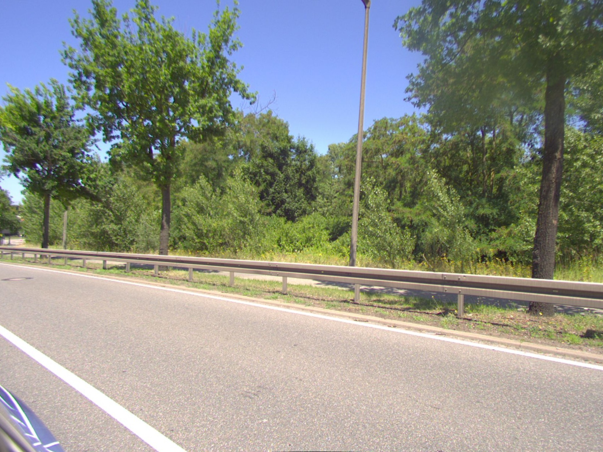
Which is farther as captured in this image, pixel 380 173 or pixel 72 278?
pixel 380 173

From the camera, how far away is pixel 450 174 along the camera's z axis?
20439 mm

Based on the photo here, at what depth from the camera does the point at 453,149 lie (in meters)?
18.7

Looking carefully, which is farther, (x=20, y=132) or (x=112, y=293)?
(x=20, y=132)

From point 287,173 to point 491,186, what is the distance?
18.6 m

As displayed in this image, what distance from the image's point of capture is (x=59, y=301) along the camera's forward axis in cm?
841

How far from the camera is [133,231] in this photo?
93.2 ft

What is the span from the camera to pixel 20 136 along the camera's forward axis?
2053 cm

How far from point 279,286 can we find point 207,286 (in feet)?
6.32

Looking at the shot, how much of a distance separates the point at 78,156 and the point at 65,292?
616 inches

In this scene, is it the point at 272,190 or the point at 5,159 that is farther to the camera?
the point at 272,190

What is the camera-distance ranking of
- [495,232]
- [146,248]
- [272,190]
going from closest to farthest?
[495,232] < [146,248] < [272,190]

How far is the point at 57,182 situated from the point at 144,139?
14.3 metres

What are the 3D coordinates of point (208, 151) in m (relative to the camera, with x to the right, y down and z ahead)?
(-7.26, -5.73, 29.90)

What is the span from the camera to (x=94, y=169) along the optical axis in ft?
76.6

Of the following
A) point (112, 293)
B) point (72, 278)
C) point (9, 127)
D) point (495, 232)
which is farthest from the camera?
point (9, 127)

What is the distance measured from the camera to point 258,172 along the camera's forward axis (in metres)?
29.9

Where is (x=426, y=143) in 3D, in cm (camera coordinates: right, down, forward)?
(671, -432, 1992)

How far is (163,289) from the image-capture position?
32.4ft

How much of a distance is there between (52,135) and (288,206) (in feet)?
51.6

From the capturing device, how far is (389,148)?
2349 centimetres

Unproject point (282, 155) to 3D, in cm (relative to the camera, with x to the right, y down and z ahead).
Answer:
(-155, -562, 3090)

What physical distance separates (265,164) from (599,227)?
77.4 ft
